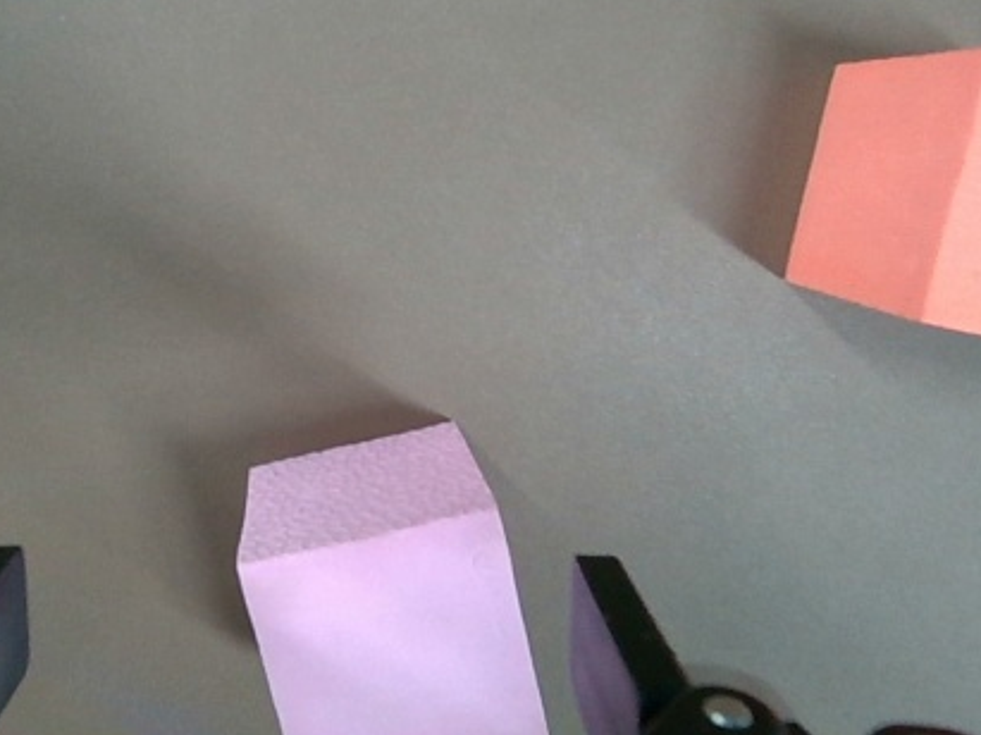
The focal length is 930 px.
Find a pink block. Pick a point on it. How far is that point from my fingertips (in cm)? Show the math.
Where the fingertips would meet: at (300, 601), depth ~ 16.4 cm
Pink block: at (375, 557), depth ~ 20.2 cm
Forward = object depth - fingertip depth = 20.2 - 16.4 = 3.8 cm
Right of the fingertips ~ 1.4 cm
Down from the fingertips ~ 0.5 cm
Total distance = sqrt(forward**2 + right**2 + down**2) = sqrt(3.8**2 + 1.4**2 + 0.5**2) = 4.1 cm
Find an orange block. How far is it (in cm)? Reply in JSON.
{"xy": [958, 206], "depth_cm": 20.1}
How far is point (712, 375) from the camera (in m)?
0.263
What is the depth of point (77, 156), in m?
0.245
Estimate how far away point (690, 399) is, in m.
0.263
